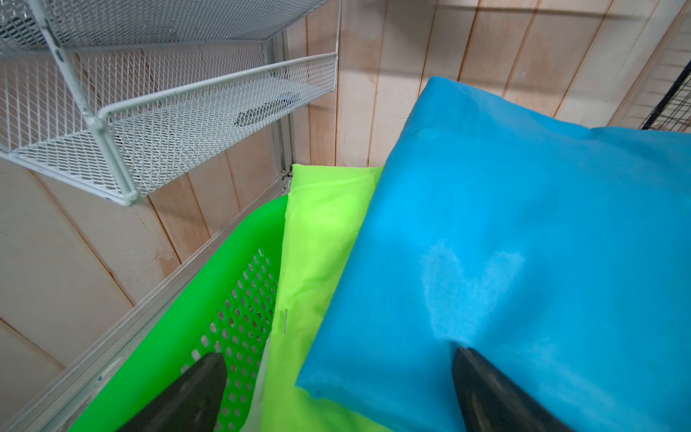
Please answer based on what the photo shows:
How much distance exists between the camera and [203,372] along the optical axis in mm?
79

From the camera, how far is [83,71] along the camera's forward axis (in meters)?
0.19

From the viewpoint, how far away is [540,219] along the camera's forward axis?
0.11 m

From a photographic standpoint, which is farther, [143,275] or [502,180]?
[143,275]

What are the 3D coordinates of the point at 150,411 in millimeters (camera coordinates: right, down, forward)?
(-50, 48, 64)

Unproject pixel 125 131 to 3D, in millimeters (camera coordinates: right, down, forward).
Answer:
(-113, -42, 127)

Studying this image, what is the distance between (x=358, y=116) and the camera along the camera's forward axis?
418 millimetres

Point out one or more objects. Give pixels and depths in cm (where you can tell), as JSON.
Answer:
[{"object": "rack", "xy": [168, 123]}, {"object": "basket", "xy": [182, 324], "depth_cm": 11.5}, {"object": "raincoat", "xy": [524, 243], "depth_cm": 10.4}]

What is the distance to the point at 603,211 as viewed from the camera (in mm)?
109

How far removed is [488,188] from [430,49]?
309 millimetres

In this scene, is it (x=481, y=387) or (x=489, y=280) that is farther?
(x=489, y=280)

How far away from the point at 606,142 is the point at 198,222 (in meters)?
0.43

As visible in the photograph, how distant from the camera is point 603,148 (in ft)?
0.50

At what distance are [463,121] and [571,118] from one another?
31.9 cm

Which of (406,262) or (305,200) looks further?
(305,200)

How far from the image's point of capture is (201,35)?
0.26 meters

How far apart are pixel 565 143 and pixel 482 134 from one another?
5.7cm

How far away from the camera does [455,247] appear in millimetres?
106
